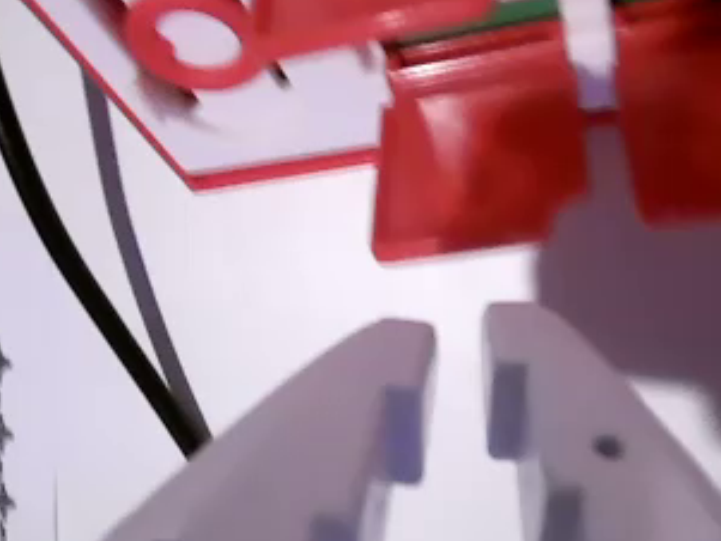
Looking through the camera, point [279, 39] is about 7 cm away.
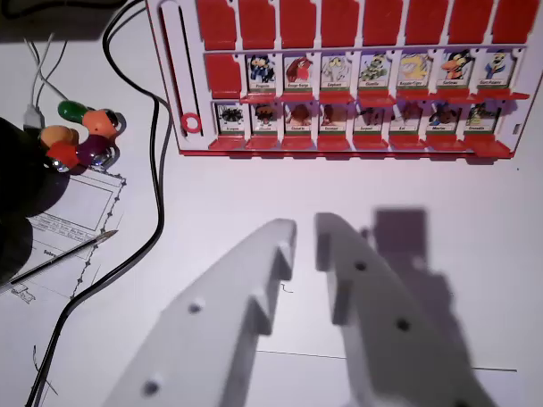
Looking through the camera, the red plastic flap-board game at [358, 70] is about 25 cm away.
